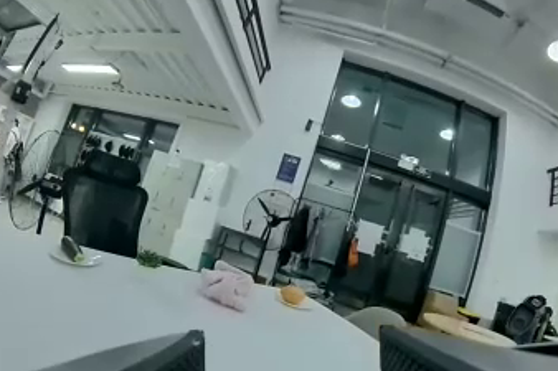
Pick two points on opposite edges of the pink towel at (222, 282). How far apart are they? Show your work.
Physical size ≈ 14.3 cm
Endpoints: (202, 274), (248, 293)
Size in the image = sqrt((248 - 202)^2 + (293 - 274)^2) = 50 px
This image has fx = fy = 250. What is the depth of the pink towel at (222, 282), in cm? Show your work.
Distance = focal length * physical size / size in the image = 250 * 14.3 / 50 = 71.5 cm
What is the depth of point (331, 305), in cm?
353.0
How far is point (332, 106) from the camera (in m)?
4.256
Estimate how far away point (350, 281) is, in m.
3.895
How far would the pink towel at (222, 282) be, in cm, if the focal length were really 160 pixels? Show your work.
Distance = focal length * physical size / size in the image = 160 * 14.3 / 50 = 45.8 cm
